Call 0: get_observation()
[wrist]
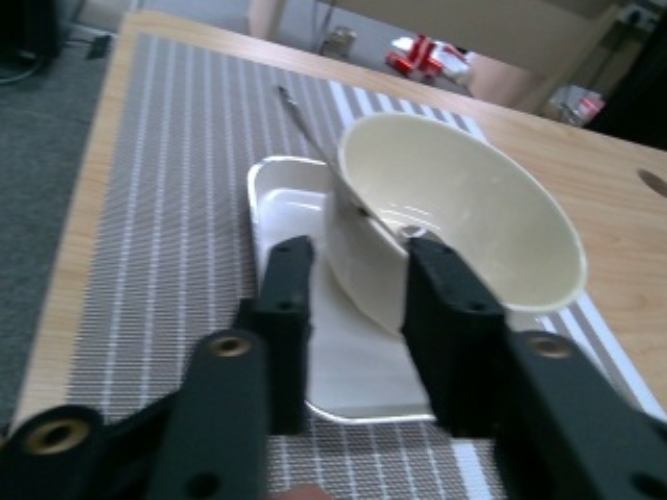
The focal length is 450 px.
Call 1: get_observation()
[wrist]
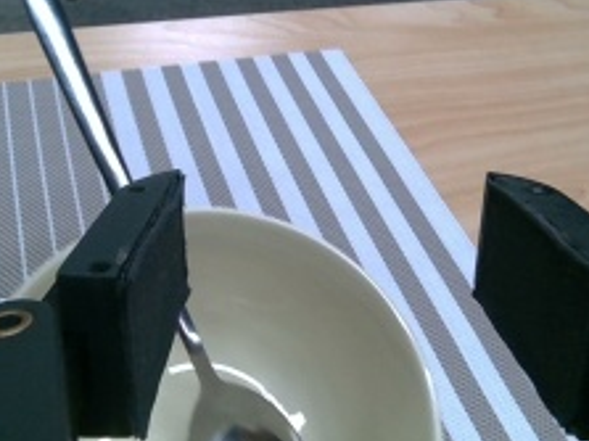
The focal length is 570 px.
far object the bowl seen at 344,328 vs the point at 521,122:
The point at 521,122.
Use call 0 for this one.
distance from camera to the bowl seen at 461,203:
250 millimetres.
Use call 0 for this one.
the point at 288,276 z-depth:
91 millimetres.
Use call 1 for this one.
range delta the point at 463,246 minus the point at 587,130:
-73 millimetres.
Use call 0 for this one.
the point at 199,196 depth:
237 millimetres.
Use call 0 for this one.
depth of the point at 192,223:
223 millimetres.
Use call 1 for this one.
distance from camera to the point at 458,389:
237 millimetres.
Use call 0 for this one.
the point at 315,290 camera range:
223 millimetres.
